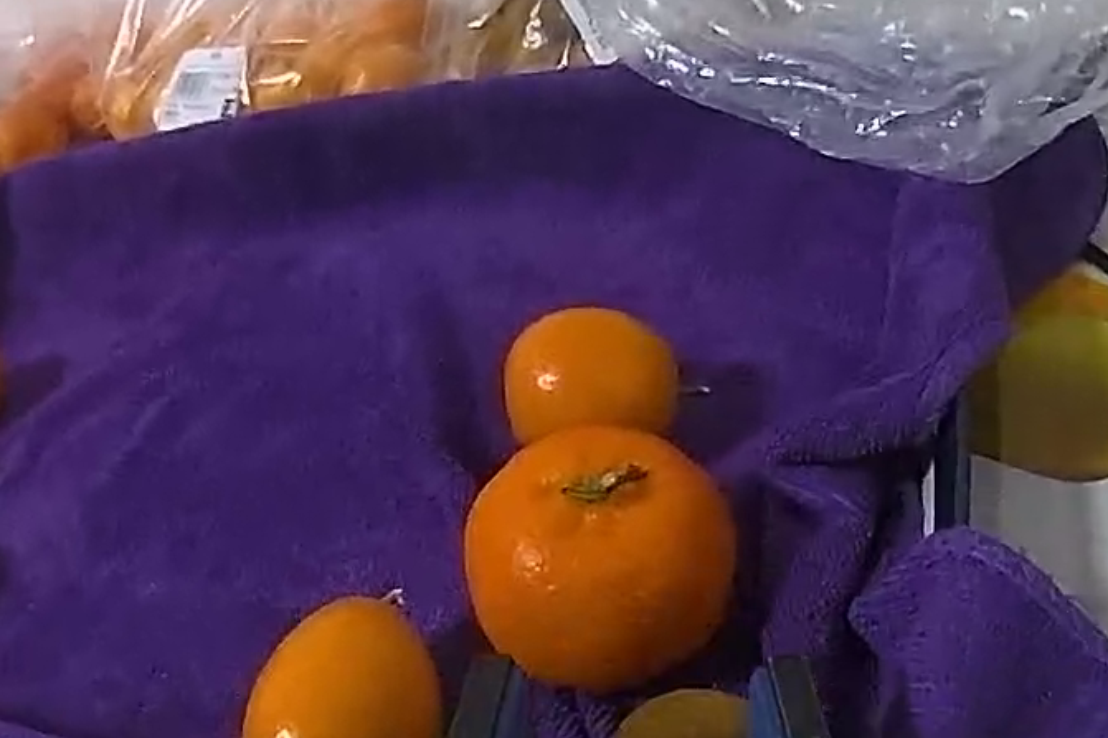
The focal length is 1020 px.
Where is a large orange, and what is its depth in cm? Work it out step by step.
Pixel: (595, 545)
Edge pixels: (464, 558), (733, 558)
Size in pixels = 733 - 464 = 269 px
Physical size ≈ 4.2 cm
Depth = focal length * physical size / size in pixels = 1020 * 4.2 / 269 = 15.9 cm
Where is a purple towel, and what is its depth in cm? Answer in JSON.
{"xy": [255, 329], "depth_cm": 26.2}
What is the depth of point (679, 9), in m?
0.255
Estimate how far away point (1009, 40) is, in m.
0.209
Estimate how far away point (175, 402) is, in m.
0.246
